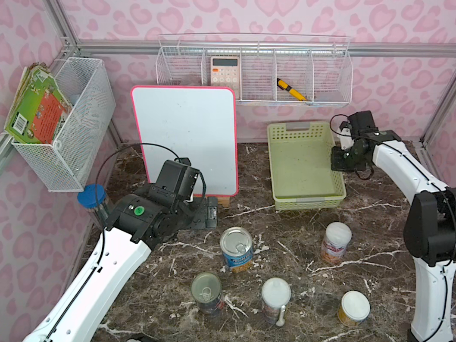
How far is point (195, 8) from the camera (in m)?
0.903
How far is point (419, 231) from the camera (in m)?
0.578
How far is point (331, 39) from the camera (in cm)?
97.0
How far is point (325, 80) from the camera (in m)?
1.059
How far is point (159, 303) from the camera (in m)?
0.860
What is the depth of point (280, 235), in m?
0.982
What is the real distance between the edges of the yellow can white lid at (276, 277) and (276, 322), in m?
0.123
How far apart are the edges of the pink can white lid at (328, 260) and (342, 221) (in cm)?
12.1
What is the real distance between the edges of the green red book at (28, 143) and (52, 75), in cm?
17.4
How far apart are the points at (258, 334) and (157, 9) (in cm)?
91.0
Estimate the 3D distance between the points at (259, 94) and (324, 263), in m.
0.604
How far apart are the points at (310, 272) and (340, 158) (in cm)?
33.1
